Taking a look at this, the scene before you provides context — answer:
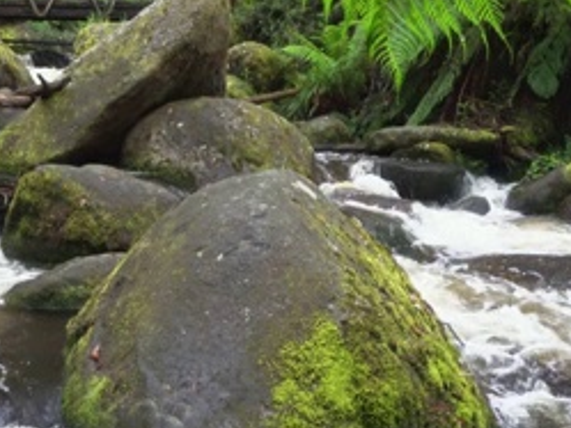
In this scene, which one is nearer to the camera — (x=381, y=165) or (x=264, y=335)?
(x=264, y=335)

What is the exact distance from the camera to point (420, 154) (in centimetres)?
1131

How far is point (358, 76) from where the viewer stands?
43.6ft

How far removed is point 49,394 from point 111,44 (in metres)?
5.11

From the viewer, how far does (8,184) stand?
26.7 feet

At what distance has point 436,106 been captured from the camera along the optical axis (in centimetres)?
1261

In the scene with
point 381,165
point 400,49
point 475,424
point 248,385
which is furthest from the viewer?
point 381,165

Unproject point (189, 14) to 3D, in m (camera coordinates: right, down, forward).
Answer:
(-0.96, -1.98, 8.97)

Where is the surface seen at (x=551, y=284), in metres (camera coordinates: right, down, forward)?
(1.96, 0.54, 7.23)

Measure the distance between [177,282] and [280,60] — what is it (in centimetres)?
1126

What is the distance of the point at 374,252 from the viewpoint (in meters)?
4.77

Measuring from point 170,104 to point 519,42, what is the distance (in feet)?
17.0

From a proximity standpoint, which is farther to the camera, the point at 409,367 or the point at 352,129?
the point at 352,129

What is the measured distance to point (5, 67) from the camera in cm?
1255

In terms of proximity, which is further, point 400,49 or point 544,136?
point 544,136

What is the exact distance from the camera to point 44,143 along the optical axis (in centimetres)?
850

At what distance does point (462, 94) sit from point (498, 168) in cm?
129

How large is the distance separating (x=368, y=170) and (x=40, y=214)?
4951mm

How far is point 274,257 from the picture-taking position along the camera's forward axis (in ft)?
13.6

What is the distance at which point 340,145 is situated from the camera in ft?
40.3

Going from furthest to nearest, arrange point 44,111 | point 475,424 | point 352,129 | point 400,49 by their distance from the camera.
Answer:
point 352,129, point 44,111, point 475,424, point 400,49

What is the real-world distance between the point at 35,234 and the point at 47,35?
1479cm

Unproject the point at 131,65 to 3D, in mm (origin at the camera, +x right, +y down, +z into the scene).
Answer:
(-1498, -1458, 8721)
